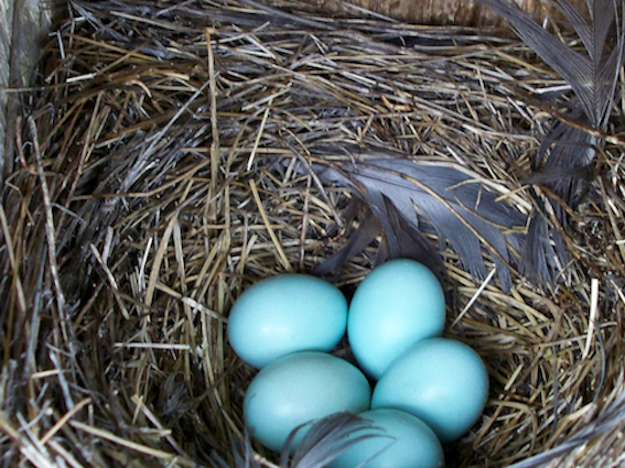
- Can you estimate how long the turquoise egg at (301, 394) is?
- 2 cm
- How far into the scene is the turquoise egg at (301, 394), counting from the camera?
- 17 cm
